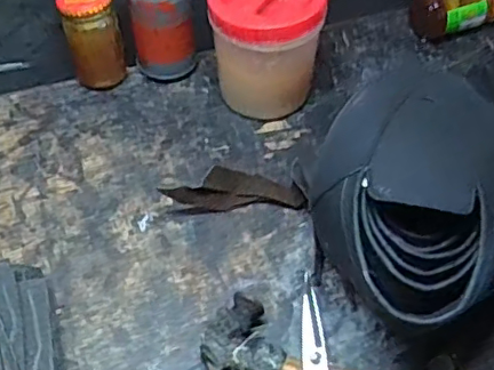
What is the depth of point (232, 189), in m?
0.640
